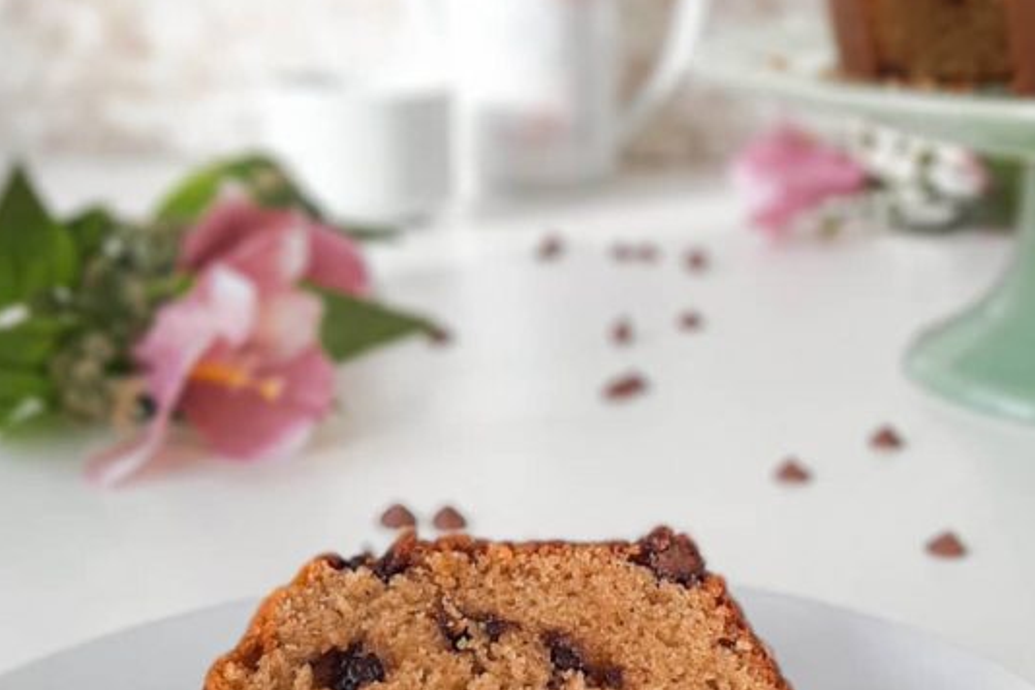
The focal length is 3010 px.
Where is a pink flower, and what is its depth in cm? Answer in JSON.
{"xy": [241, 340], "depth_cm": 95.1}
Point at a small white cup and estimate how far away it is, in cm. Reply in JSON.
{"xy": [361, 144], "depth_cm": 125.6}
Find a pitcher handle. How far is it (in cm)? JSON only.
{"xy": [681, 2], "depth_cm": 139.0}
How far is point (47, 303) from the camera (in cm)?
96.8
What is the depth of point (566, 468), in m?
0.951
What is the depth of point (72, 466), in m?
0.951
